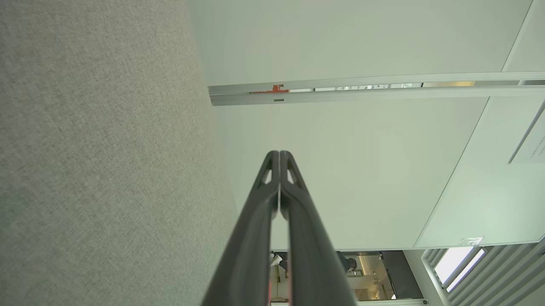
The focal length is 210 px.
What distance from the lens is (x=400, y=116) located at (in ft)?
2.48

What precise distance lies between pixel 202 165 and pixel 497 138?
1.10 metres

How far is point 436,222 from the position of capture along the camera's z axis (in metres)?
1.03

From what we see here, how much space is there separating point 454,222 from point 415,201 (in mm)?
282

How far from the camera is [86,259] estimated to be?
0.14m

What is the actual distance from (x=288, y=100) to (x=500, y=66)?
0.70m

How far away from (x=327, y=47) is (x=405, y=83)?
30.1 cm

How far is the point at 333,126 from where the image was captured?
2.593 feet

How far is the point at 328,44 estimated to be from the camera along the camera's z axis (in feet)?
2.10

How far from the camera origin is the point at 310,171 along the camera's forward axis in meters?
0.91

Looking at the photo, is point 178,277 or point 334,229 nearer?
point 178,277

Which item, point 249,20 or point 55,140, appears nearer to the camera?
point 55,140

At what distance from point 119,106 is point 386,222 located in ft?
4.09

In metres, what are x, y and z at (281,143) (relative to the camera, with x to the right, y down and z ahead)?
(0.037, -0.006, 0.838)

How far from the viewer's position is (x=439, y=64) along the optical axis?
65.0 centimetres

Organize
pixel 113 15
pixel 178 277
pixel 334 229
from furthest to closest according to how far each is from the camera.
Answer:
pixel 334 229
pixel 178 277
pixel 113 15

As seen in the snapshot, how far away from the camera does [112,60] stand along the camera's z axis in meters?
0.17

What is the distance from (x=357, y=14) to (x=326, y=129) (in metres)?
0.38

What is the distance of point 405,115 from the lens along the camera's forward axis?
29.60 inches

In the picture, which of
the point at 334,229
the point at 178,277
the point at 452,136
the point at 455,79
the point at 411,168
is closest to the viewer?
the point at 178,277

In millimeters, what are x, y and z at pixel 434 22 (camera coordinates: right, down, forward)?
(478, -361, 588)

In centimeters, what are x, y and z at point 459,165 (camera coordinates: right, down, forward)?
(80.8, 9.1, 86.7)

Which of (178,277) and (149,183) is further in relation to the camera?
(178,277)
